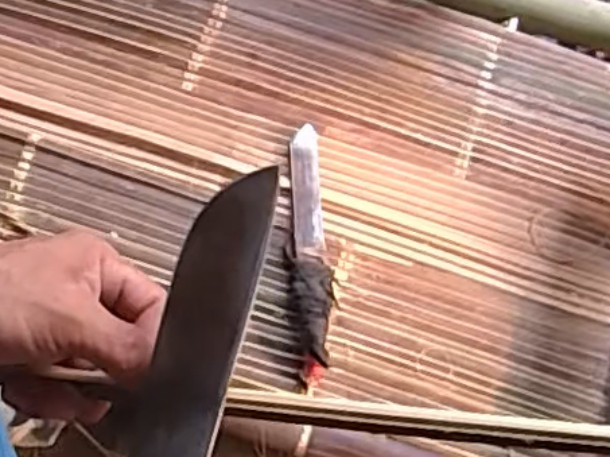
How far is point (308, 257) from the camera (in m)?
0.97
